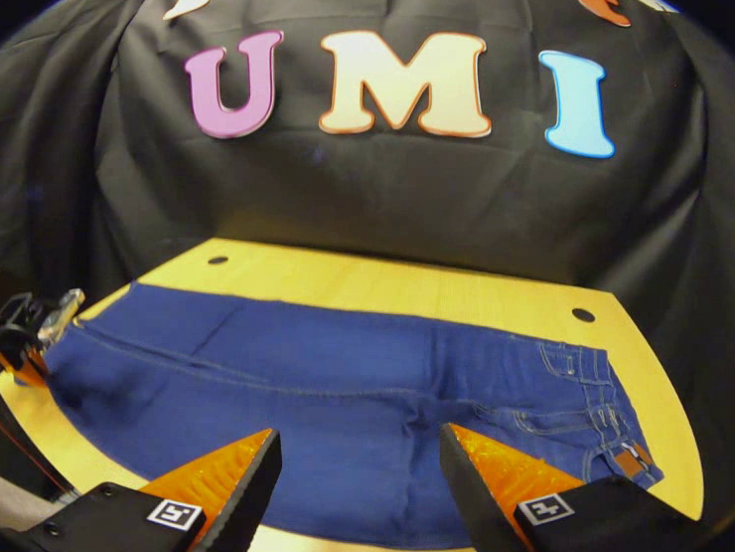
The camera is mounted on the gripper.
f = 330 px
Prompt: Along the viewing direction, how far away is pixel [133, 442], in cm? A rough figure will do.
Response: Its depth is about 23 cm.

Prompt: Would you say pixel [510, 93] sits under 100 cm away from the camera? True or false?
Response: true

Prompt: Say the depth of pixel [234, 104]. (in cm) A rough figure will do.
Response: Pixel [234, 104] sits about 55 cm away.

Prompt: What distance separates pixel [563, 275] from the camera, in cm? A rough figure will do.
Response: Looks like 61 cm.

Prompt: depth of pixel [486, 81]
(in cm) A rough figure will do.
Response: Close to 47 cm.

Prompt: What is the Euclidean distance between pixel [234, 104] and pixel [510, 93], in cm? A rough figure will do.
Response: approx 56 cm

Prompt: Estimate the camera's range to pixel [503, 190]. (in cm) A rough figure will do.
Response: Approximately 56 cm.

